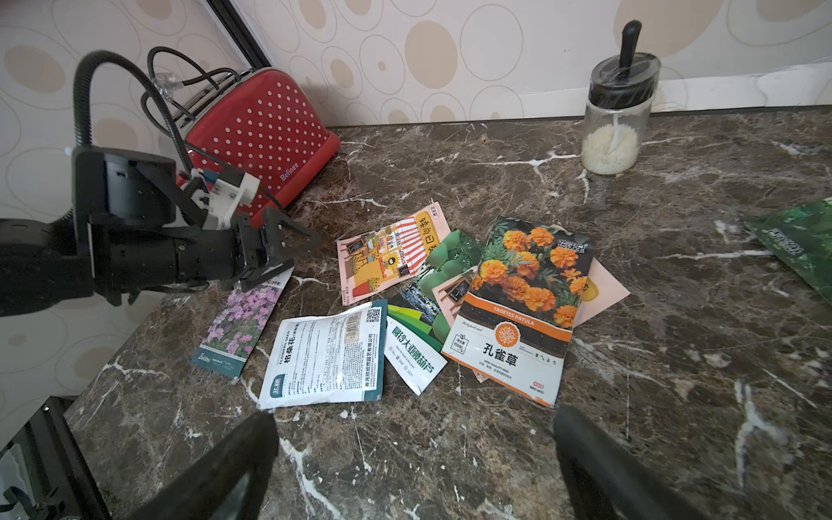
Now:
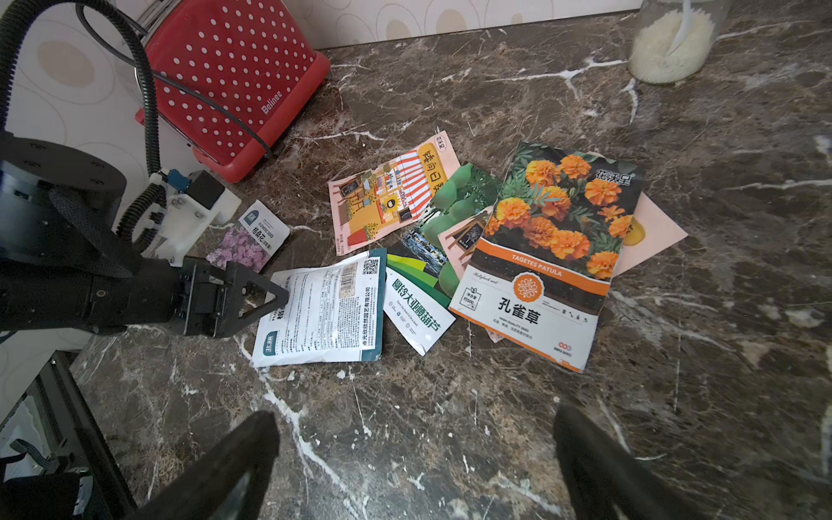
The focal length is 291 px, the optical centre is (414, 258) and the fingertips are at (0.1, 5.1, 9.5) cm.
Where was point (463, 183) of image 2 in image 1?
[452, 246]
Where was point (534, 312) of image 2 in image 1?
[513, 355]
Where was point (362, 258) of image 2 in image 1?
[366, 307]
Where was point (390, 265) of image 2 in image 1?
[390, 314]
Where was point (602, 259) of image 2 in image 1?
[565, 312]
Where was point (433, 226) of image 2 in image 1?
[428, 281]
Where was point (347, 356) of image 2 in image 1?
[350, 396]
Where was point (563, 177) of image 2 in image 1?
[532, 245]
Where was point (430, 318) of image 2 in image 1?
[425, 361]
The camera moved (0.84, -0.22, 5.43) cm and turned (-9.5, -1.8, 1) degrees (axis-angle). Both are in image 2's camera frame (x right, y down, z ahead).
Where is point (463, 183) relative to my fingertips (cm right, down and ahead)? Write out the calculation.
In image 1: (452, 246)
Lens distortion: small, but non-square pixels can throw off triangulation
Estimated depth ≈ 32.2 cm
Right of the camera ≈ 5.4 cm
Down from the camera ≈ -7.7 cm
From the fingertips = (right, down, depth) - fingertips = (5.4, -7.7, 32.2) - (0.1, 5.1, 9.5) = (5.3, -12.8, 22.7) cm
Would the fingertips close on that exact spot? no
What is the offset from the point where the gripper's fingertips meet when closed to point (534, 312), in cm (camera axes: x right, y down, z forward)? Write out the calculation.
In image 1: (513, 355)
Lens distortion: small
With the camera's turn undone = (513, 355) rotated by (9.5, 1.8, -1) degrees = (520, 303)
Shift in x = 520 - 534 = -14 px
Pixels from centre = 520 - 414 = 106 px
Depth = (focal length * move right - pixels from centre * move ahead) / shift = (291 * 0.84 - 106 * 5.43) / (-14) = (244.44 - 575.58) / (-14) = -331.14 / (-14) = 23.7 cm
Right of the camera ≈ 9.8 cm
Down from the camera ≈ 4.1 cm
From the fingertips = (right, down, depth) - fingertips = (9.8, 4.1, 23.7) - (0.1, 5.1, 9.5) = (9.7, -1.0, 14.2) cm
Would the fingertips close on that exact spot? no
